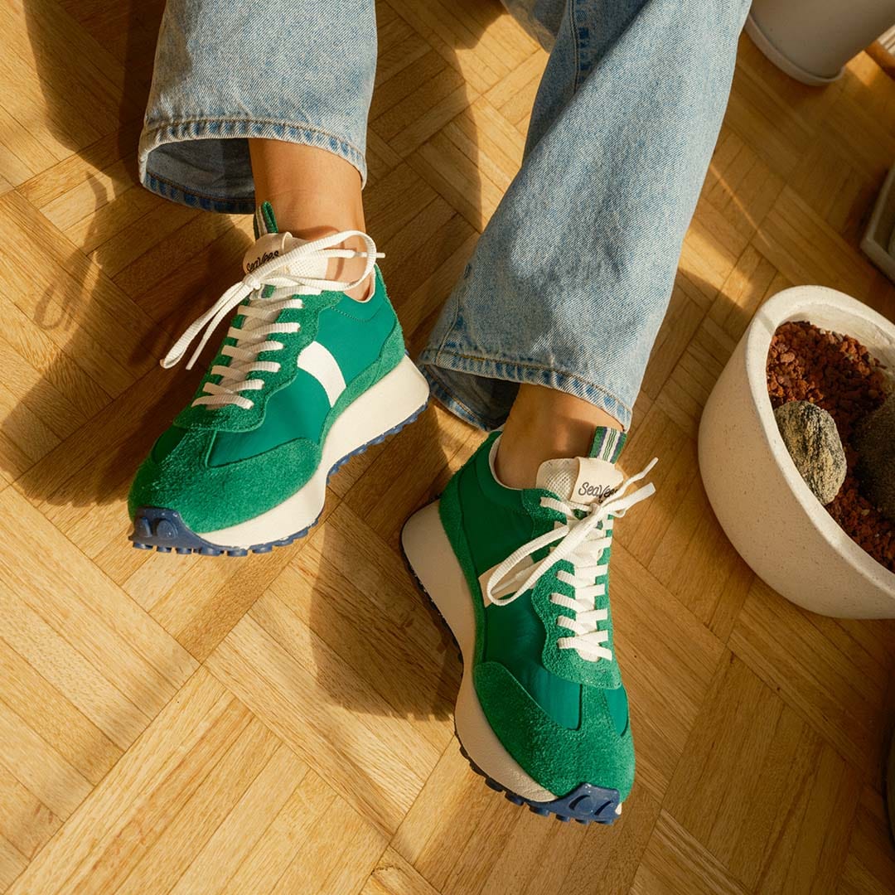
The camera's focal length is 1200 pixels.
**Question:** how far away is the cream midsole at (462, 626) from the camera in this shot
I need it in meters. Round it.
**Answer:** Its depth is about 0.82 meters.

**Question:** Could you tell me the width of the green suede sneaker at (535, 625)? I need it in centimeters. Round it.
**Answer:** Just about 10 centimeters.

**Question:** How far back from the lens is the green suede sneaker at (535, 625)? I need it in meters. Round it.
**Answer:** The green suede sneaker at (535, 625) sits about 0.78 meters away.

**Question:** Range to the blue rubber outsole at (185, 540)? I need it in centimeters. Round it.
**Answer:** Looks like 72 centimeters.

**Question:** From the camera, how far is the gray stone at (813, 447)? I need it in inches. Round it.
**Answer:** Around 36 inches.

